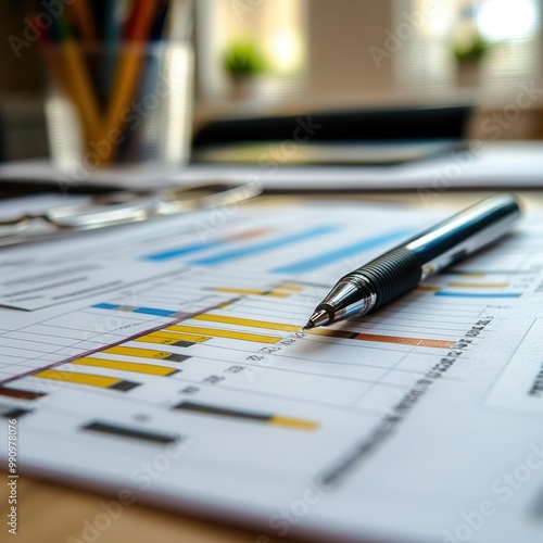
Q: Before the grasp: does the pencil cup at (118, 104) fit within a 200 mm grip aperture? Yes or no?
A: Yes.
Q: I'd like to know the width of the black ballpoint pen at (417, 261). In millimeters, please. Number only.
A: 11
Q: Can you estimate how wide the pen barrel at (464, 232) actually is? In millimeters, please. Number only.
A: 13
